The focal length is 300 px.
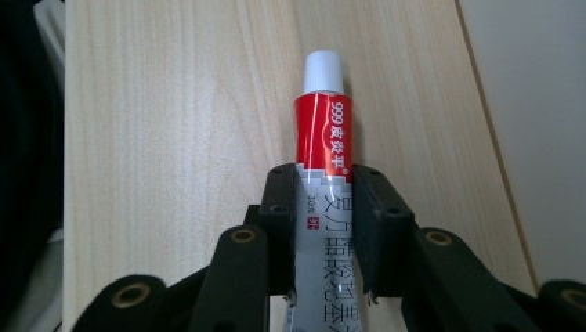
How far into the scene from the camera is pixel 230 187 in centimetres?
11.8

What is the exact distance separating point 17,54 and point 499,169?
0.299 metres

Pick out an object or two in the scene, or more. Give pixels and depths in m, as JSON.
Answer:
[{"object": "small tube", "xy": [325, 139], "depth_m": 0.091}]

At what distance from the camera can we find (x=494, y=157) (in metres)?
0.114

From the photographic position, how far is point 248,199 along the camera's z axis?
11.7 cm

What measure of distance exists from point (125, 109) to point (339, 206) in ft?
0.329

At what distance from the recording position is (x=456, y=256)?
6.3cm

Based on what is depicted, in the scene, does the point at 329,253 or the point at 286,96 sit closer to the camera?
the point at 329,253

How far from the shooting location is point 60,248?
205mm

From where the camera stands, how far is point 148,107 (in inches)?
5.01

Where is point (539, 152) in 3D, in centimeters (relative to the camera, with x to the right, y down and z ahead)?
(9.3, -0.5, 11.2)

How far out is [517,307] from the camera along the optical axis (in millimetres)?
50

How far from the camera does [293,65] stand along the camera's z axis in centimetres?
12.7

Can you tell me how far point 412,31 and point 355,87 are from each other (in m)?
0.035

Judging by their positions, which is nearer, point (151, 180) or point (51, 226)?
point (151, 180)

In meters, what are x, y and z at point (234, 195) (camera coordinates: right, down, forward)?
(-0.023, 0.012, 0.117)

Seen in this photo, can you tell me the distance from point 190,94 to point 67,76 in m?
0.058

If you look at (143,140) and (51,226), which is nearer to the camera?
(143,140)
